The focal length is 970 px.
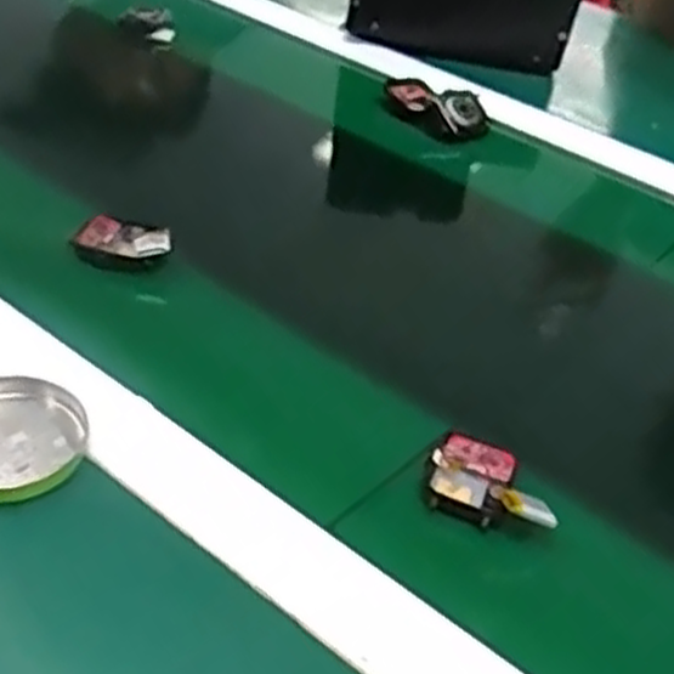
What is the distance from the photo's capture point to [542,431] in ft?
3.393

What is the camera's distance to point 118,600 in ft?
1.169

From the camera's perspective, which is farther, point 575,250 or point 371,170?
point 575,250

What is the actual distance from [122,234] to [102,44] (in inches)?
39.52

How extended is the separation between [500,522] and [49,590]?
0.617 feet

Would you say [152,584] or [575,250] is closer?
[152,584]

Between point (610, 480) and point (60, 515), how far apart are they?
2.597 ft

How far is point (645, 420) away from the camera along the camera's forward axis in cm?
102.7

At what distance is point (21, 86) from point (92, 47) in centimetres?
13.6

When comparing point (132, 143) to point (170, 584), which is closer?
point (170, 584)

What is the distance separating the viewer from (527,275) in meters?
0.967

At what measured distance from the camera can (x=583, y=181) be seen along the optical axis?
92.4 cm

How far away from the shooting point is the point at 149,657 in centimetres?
34.3

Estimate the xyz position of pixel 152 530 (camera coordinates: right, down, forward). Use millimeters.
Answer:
(-72, 76, 375)

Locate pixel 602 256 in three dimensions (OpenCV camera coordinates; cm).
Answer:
(25.2, -7.5, 94.3)

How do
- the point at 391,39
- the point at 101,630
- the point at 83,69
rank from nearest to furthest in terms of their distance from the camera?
the point at 101,630 < the point at 391,39 < the point at 83,69

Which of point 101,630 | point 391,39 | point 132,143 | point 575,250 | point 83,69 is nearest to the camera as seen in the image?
point 101,630

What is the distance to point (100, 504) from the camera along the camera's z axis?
381 millimetres

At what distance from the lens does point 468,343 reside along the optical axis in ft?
3.290

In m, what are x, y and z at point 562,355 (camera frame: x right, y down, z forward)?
(0.227, 0.019, 0.994)

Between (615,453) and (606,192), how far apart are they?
0.953ft

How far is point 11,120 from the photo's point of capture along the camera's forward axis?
1499 millimetres

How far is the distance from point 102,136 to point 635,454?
990mm
